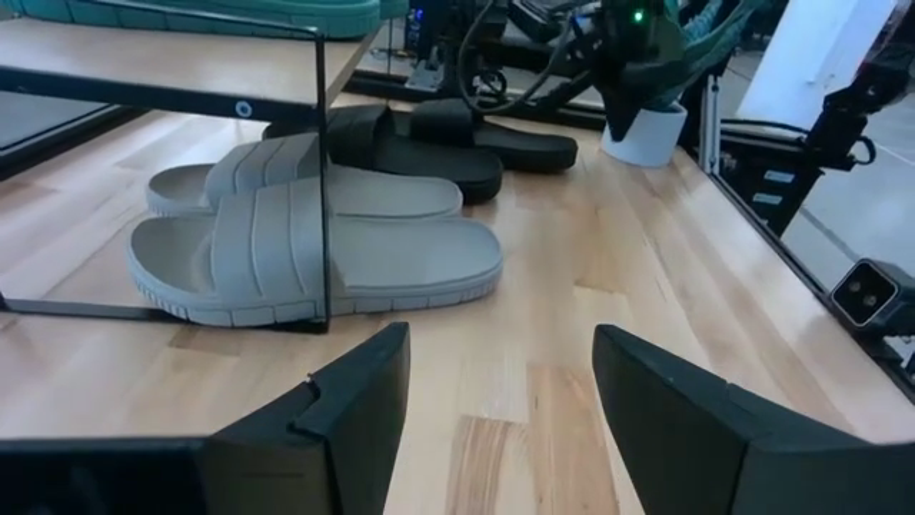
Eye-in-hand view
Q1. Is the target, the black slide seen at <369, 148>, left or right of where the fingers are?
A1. Left

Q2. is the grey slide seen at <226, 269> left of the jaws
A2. Yep

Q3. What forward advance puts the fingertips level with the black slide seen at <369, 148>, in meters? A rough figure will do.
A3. 0.38 m

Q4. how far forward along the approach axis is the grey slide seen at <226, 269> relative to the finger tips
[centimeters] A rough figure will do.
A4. 17 cm

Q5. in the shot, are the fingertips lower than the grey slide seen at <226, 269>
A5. Yep

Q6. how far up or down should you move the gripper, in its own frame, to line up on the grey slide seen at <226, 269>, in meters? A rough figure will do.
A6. 0.05 m down

